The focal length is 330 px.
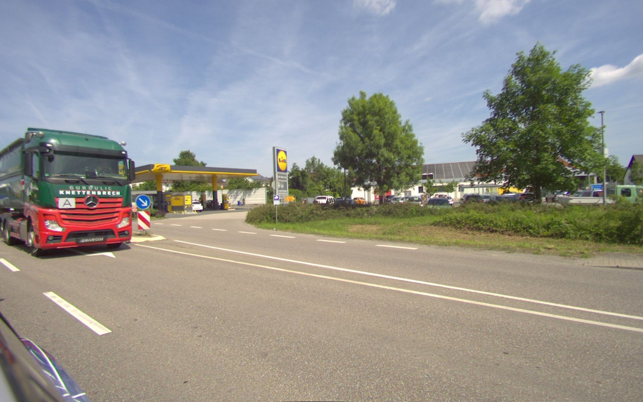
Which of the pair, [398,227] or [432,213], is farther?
[432,213]

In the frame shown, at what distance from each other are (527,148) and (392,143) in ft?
24.7

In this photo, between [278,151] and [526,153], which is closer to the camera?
[526,153]

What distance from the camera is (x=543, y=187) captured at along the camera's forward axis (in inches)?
762

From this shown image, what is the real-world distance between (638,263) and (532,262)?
72.8 inches

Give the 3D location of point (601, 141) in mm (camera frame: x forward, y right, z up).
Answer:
(17992, 15365, 3049)

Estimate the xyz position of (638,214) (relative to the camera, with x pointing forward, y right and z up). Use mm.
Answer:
(11233, 10839, -492)

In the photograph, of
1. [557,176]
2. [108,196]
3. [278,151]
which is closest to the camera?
[108,196]

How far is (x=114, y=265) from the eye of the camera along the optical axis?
8473 mm

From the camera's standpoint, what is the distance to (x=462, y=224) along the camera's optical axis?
15.2 meters

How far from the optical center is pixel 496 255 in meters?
8.99

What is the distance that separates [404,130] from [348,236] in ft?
33.8

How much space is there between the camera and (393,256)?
29.7ft

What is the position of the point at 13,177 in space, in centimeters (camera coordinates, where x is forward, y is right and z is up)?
(1180, -1070, 77)

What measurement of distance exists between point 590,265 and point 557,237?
6.01 metres

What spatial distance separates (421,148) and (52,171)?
58.8ft

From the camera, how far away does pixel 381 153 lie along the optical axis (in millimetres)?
19079

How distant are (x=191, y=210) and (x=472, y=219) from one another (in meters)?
35.3

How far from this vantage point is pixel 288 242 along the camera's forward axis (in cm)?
1310

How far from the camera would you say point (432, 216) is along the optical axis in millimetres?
16207

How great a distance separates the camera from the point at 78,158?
11758 millimetres

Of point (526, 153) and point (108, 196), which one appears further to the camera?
point (526, 153)

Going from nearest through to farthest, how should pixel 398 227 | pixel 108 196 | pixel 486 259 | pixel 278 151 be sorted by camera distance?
pixel 486 259 < pixel 108 196 < pixel 398 227 < pixel 278 151
